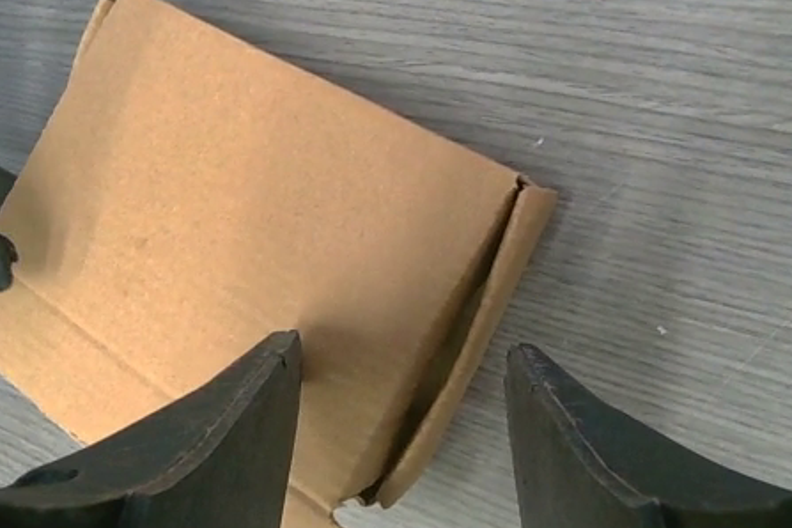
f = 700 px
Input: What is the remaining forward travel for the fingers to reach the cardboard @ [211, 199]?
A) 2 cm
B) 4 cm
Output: B) 4 cm
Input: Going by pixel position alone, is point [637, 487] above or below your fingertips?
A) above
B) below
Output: B) below
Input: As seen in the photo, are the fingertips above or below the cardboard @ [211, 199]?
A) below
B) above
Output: A) below
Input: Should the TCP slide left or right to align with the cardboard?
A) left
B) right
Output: A) left
